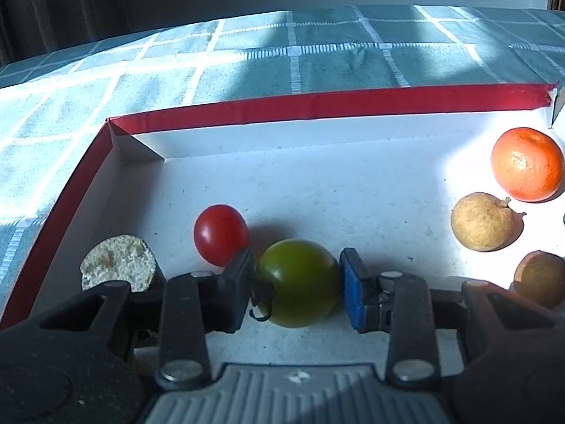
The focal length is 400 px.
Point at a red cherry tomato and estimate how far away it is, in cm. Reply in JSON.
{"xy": [220, 234], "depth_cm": 16.5}
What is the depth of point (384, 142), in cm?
24.7
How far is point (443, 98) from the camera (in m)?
0.24
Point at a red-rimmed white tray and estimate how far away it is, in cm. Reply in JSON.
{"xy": [340, 107], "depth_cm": 24.0}
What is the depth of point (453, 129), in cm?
24.6
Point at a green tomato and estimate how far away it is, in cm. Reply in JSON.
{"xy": [299, 289], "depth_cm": 13.1}
